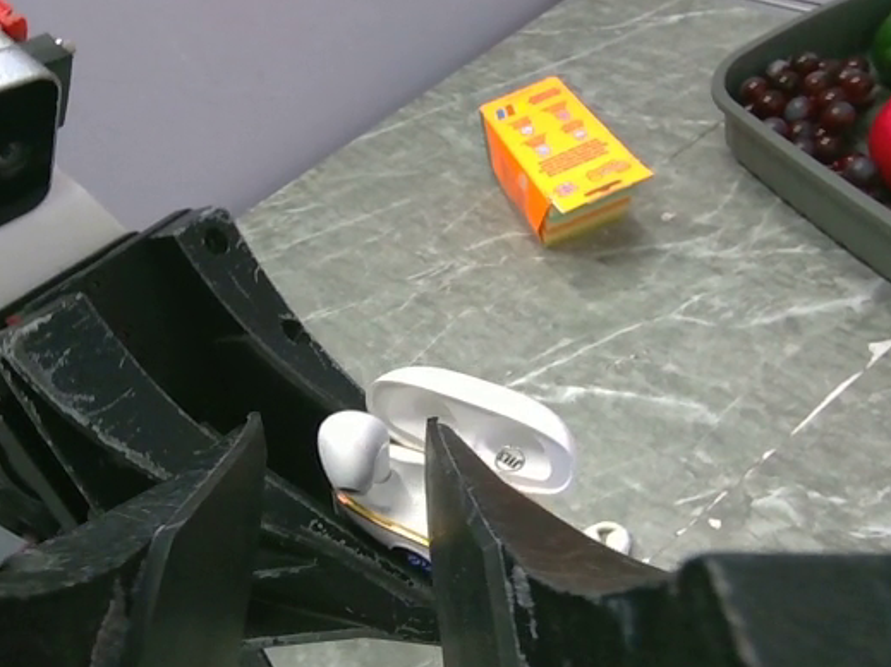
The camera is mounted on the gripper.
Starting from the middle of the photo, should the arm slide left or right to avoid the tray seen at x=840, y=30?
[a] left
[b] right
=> a
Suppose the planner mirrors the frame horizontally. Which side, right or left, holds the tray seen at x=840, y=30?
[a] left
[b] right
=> a
